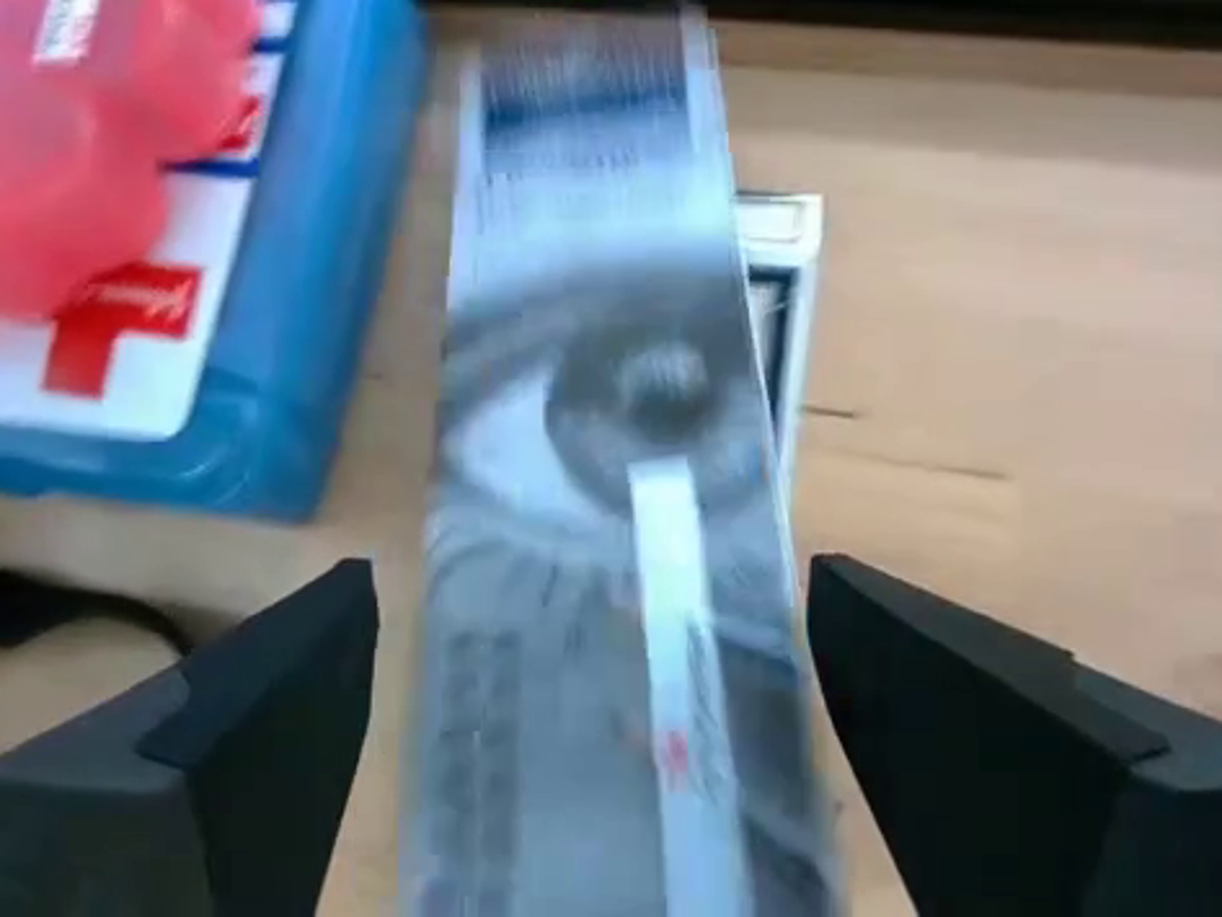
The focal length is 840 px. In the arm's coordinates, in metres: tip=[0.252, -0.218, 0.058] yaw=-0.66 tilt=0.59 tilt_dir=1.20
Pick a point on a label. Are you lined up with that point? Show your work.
Label: at (52, 47)
Where the gripper would land: (616, 602)
Error right in the image ≈ -0.090 m
Error up in the image ≈ 0.091 m
Image right, in the arm's axes = (cos(yaw), sin(yaw)) = (cos(-0.66), sin(-0.66)) = (0.790, -0.613)
Image up, in the arm's axes = (-sin(yaw), cos(yaw)) = (0.613, 0.790)
Move = error right * image right + error up * image up = -0.090 * (0.790, -0.613) + 0.091 * (0.613, 0.790) = (-0.015, 0.127) m
Target = tip + move = (0.252, -0.218) + (-0.015, 0.127) = (0.237, -0.091) m
Distance to move = sqrt((-0.015)^2 + 0.127^2) = 0.128 m
Lined up (within 0.02 m)? 0.128 >= 0.02, so no
